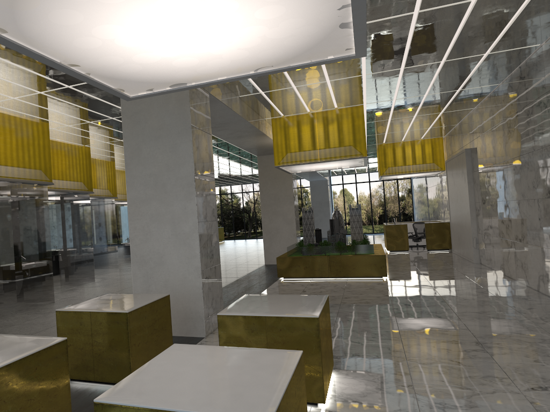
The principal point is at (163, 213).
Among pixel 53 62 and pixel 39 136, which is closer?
pixel 53 62

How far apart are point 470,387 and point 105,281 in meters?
15.4

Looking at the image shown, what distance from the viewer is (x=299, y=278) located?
16909 mm

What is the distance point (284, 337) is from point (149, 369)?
95.0 inches

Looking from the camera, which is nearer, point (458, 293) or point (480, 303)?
point (480, 303)

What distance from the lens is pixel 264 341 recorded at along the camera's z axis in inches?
229

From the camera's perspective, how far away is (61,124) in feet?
50.5

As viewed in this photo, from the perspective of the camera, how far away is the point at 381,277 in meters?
15.8

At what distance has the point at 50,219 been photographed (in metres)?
23.4

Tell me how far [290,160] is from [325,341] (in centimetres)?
1108

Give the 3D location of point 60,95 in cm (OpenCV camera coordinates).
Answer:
(-269, -309, 1206)

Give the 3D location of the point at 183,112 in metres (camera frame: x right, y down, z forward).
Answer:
(0.43, -2.09, 9.51)

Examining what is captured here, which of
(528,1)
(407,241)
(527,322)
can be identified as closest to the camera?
(528,1)

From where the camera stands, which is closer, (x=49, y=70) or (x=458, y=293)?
(x=49, y=70)

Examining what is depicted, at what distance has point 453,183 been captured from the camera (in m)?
21.3

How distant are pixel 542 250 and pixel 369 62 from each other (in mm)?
6364

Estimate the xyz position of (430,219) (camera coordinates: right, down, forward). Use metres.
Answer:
(18.33, 0.42, 31.49)

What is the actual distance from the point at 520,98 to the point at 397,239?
1348cm

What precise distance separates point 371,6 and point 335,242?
11658mm

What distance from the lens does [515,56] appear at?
11.2 metres

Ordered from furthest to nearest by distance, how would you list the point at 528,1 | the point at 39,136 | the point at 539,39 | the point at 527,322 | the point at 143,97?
the point at 39,136
the point at 539,39
the point at 527,322
the point at 528,1
the point at 143,97

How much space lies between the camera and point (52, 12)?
3.68 metres

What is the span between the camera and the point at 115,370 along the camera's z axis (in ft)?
22.0
